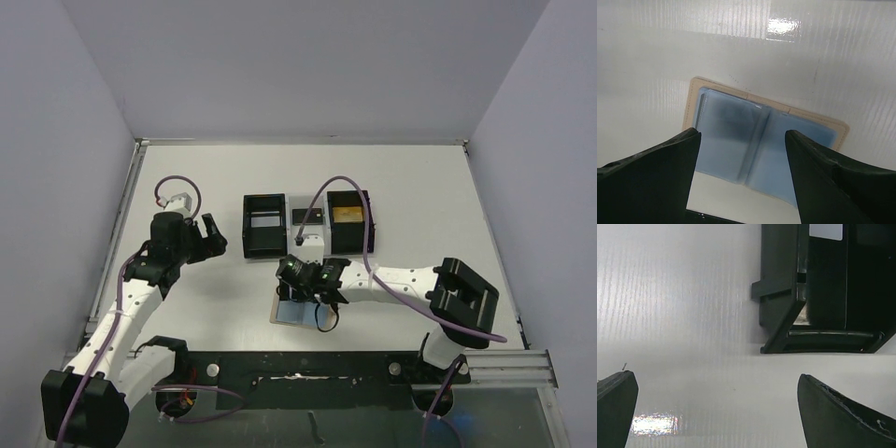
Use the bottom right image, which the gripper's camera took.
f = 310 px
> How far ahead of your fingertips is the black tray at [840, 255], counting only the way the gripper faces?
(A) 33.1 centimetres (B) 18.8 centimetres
(B) 18.8 centimetres
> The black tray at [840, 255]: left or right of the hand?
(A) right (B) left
(A) right
